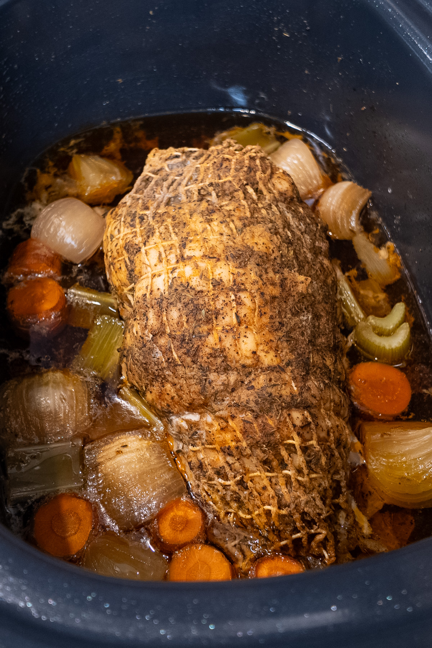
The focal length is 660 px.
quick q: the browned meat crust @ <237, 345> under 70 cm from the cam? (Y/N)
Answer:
Y
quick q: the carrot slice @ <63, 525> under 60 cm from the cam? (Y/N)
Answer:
Y
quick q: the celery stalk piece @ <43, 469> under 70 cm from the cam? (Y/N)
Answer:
Y
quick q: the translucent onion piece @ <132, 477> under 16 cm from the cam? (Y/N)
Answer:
N
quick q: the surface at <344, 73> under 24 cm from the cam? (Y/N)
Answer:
N
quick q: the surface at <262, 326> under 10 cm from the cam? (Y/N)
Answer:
N
